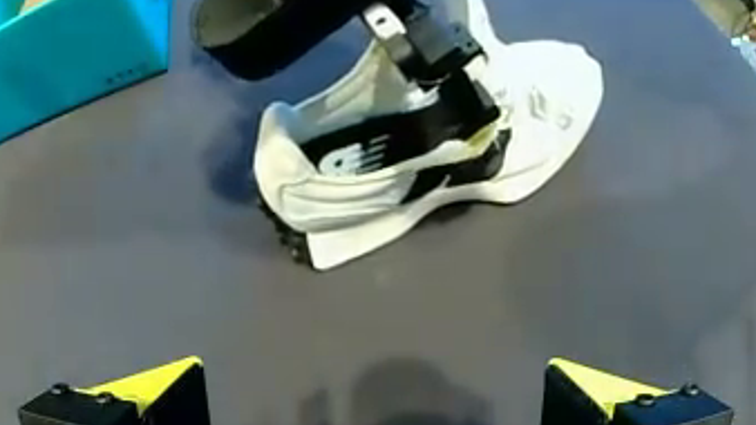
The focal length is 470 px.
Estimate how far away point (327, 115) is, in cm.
31.9
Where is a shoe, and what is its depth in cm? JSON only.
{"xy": [345, 189], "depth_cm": 28.6}
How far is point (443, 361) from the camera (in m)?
0.303
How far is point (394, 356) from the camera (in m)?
0.307
